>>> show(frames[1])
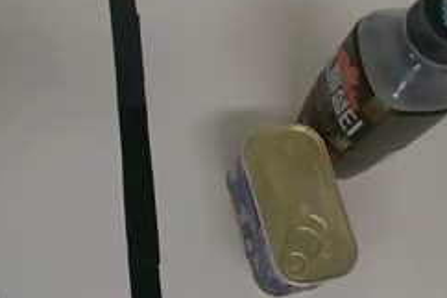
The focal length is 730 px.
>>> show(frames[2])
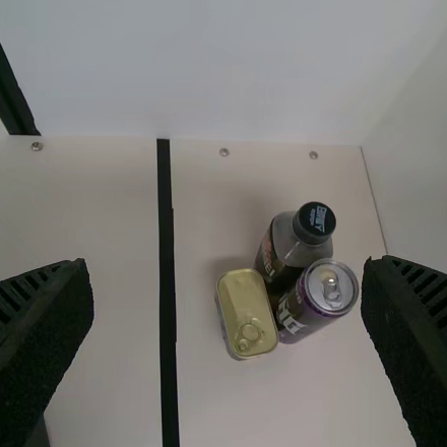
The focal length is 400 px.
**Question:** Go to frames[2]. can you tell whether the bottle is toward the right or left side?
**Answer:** Right.

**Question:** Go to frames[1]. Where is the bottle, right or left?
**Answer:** Right.

